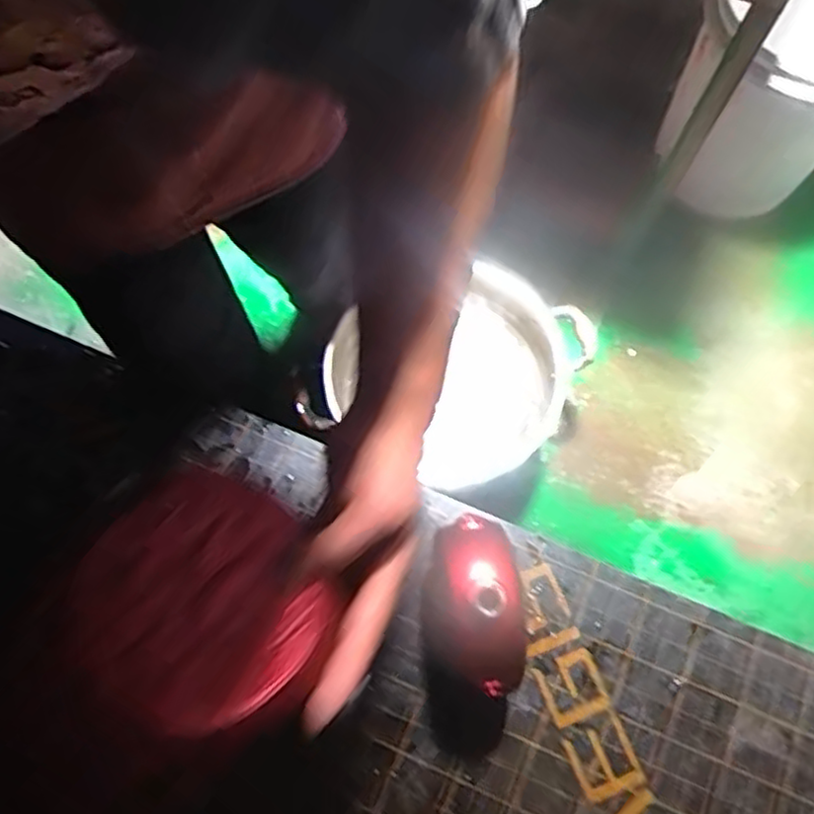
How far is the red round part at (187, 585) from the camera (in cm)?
33.9
